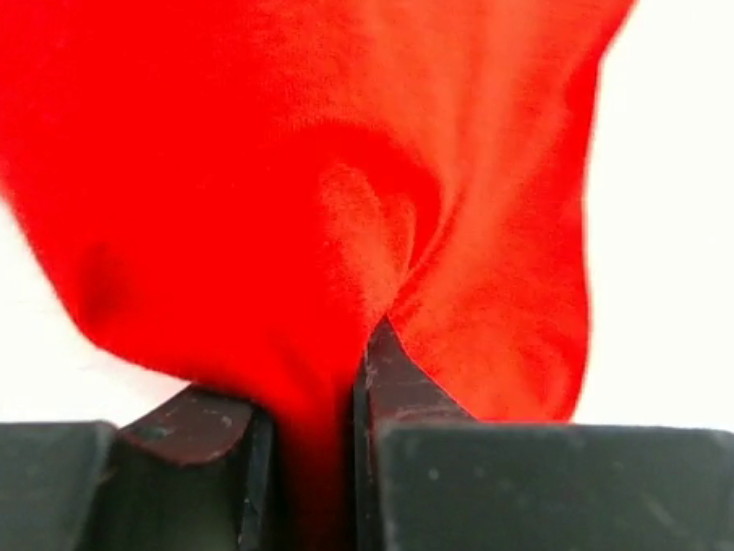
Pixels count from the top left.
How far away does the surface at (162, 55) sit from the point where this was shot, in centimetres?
About 11 centimetres.
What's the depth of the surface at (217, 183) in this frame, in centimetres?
About 11 centimetres.
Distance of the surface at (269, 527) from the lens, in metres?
About 0.09 metres.
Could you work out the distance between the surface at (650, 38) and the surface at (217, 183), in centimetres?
About 20 centimetres.
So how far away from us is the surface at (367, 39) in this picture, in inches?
About 5 inches.
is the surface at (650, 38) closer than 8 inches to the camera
No.
